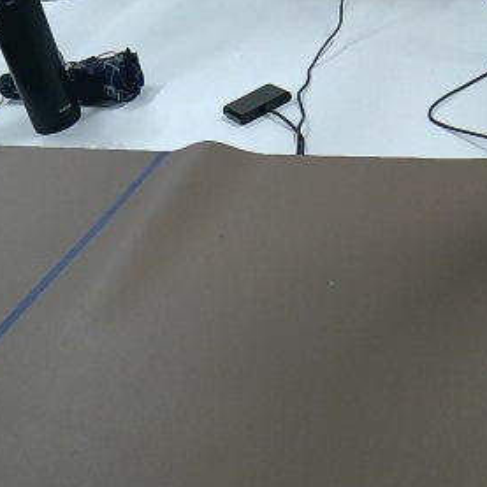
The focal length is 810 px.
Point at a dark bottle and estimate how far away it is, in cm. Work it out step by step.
Pixel: (14, 11)
Edge pixels: (2, 52), (49, 33)
Apparent size = √((49 − 2)² + (52 − 33)²) = 51 px
True size ≈ 6.6 cm
Depth = focal length × true size / apparent size = 810 × 6.6 / 51 = 104.8 cm
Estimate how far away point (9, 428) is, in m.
0.525
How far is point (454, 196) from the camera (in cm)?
57.4
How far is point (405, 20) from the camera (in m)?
1.074
